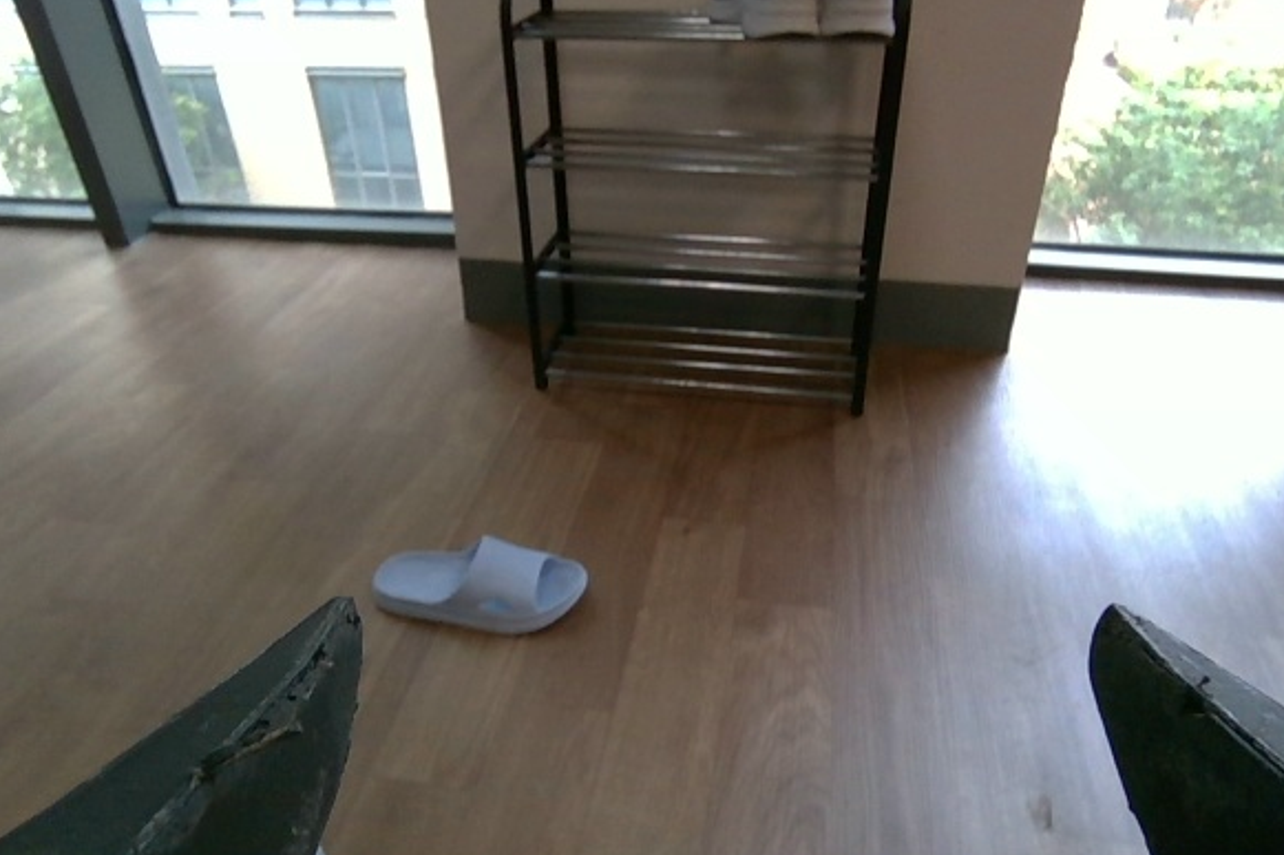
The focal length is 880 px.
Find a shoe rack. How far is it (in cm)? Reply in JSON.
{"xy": [770, 363], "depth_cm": 134.1}
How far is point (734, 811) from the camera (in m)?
0.69
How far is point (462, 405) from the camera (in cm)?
120.3
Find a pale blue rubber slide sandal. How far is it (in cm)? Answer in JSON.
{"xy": [500, 586], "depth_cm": 87.4}
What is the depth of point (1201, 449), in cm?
113.1
